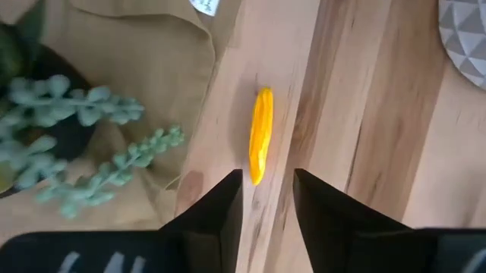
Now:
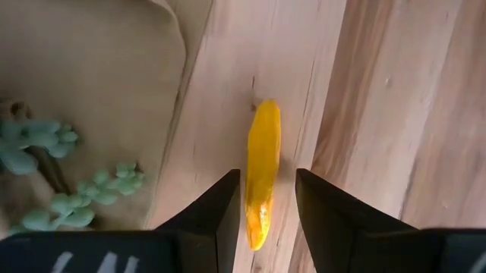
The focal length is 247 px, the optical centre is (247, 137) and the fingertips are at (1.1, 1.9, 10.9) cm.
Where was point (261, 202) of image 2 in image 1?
[259, 150]
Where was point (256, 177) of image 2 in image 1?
[256, 135]
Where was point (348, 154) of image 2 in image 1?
[316, 123]
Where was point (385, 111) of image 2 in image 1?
[339, 97]
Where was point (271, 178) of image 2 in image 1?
[267, 136]
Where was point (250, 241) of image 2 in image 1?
[252, 178]
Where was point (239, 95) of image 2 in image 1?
[247, 85]
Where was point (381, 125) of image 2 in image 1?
[337, 106]
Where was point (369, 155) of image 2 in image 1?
[330, 124]
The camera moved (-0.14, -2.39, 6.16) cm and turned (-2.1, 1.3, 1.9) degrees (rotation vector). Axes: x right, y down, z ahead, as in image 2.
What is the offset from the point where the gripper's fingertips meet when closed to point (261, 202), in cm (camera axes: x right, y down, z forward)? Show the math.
In image 1: (259, 150)
Lens distortion: small
With the camera's turn undone = (259, 150) rotated by (2.1, -1.3, -1.9) degrees = (254, 141)
Disparity in y = 141 - 202 = -61 px
Pixels from centre = 141 - 137 = 4 px
Depth = (focal length * move down - pixels from centre * move ahead) / disparity = (247 * (-2.39) - 4 * 6.16) / (-61) = (-590.33 - 24.64) / (-61) = -614.97 / (-61) = 10.1 cm
Right of the camera = (x - centre x) * depth / focal length = (261 - 247) * 10.1 / 247 = 0.6 cm
Down from the camera = (y - centre y) * depth / focal length = (202 - 137) * 10.1 / 247 = 2.7 cm
Offset = (right, down, depth) - fingertips = (0.6, 2.7, 10.1) - (1.1, 1.9, 10.9) = (-0.5, 0.8, -0.8) cm
Between the fingers? yes
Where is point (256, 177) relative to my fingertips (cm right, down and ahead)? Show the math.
In image 1: (256, 135)
Lens distortion: small
With the camera's turn undone = (256, 135) rotated by (2.1, -1.3, -1.9) degrees = (250, 126)
Disparity in y = 126 - 177 = -51 px
Pixels from centre = 126 - 137 = -11 px
Depth = (focal length * move down - pixels from centre * move ahead) / disparity = (247 * (-2.39) - (-11) * 6.16) / (-51) = (-590.33 - (-67.76)) / (-51) = -522.57 / (-51) = 10.2 cm
Right of the camera = (x - centre x) * depth / focal length = (256 - 247) * 10.2 / 247 = 0.4 cm
Down from the camera = (y - centre y) * depth / focal length = (177 - 137) * 10.2 / 247 = 1.7 cm
Offset = (right, down, depth) - fingertips = (0.4, 1.7, 10.2) - (1.1, 1.9, 10.9) = (-0.7, -0.2, -0.7) cm
Between the fingers? yes
